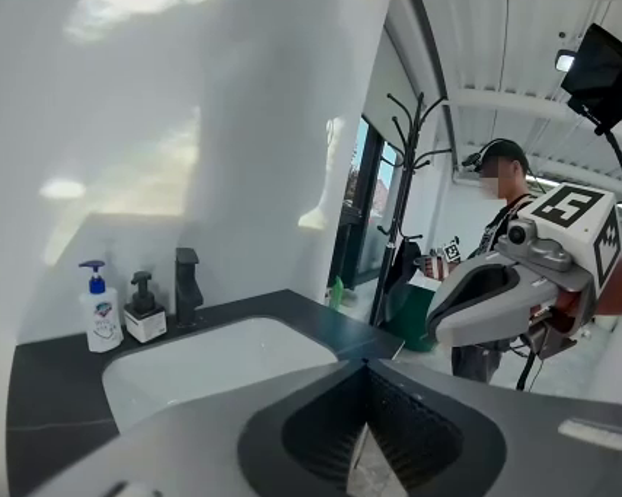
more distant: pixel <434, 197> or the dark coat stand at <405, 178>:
pixel <434, 197>
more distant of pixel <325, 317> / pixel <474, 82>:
pixel <474, 82>
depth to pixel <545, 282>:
11.3 centimetres
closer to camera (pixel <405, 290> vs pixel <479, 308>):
pixel <479, 308>
